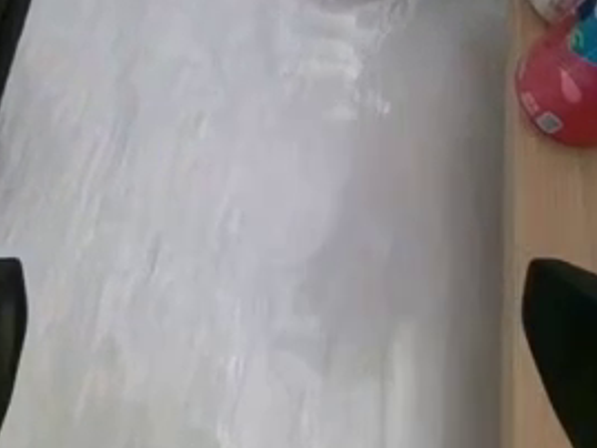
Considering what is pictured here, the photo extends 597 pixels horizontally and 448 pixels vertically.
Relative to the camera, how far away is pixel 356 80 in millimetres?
432

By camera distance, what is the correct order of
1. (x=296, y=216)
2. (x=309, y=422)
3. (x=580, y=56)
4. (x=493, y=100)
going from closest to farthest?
(x=580, y=56) → (x=309, y=422) → (x=296, y=216) → (x=493, y=100)

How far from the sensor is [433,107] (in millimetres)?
440

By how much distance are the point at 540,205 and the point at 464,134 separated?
0.243ft

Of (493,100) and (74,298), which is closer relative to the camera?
(74,298)

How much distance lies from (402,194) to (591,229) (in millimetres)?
97

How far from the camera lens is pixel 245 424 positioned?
362 millimetres

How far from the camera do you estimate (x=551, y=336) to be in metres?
0.113

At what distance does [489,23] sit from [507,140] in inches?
4.12

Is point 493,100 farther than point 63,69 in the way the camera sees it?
Yes

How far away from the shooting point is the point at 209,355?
1.204 ft

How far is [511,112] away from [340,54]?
104 mm

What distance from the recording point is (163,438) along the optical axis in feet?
1.151

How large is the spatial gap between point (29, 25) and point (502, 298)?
1.007ft

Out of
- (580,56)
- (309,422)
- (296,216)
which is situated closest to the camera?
(580,56)

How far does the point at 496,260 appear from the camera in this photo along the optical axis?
1.381 ft

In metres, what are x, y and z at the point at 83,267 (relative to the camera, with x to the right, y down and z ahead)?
(-0.112, 0.022, 0.363)

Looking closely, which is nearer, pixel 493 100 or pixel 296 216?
pixel 296 216

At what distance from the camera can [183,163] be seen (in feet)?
1.285

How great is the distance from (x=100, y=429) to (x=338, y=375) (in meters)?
0.123

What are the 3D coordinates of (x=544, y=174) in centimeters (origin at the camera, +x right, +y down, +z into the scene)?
(12.6, -2.7, 39.0)

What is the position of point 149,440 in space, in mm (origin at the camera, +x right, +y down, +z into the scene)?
(-73, 105, 349)

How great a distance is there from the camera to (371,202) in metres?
0.412
